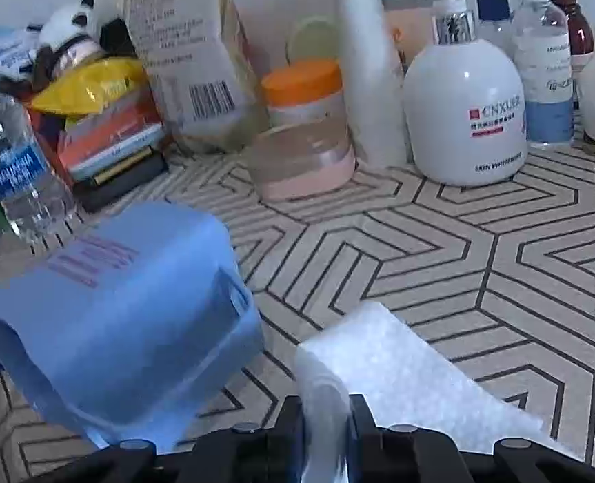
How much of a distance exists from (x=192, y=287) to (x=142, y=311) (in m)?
0.024

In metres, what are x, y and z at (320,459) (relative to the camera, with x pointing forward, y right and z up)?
(0.130, 0.006, -0.058)

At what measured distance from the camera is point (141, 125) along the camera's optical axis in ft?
1.566

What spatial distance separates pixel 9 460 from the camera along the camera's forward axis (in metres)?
0.218

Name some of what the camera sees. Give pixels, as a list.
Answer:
- white wipe [398, 374]

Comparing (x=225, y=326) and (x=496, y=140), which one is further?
(x=496, y=140)

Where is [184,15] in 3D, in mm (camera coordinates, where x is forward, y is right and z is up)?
(388, -93, 187)

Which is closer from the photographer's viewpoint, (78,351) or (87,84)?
(78,351)

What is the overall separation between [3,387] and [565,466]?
0.304 meters

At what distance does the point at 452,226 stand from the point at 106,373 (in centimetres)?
19.3

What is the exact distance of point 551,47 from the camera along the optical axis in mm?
280

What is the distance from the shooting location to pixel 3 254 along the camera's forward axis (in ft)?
1.427

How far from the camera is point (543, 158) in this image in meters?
0.311

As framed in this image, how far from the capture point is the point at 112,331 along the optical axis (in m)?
0.182

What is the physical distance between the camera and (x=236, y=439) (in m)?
0.092

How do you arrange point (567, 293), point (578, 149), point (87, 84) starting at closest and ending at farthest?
point (567, 293)
point (578, 149)
point (87, 84)

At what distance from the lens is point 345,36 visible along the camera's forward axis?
0.308 metres

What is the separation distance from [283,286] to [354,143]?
0.433ft
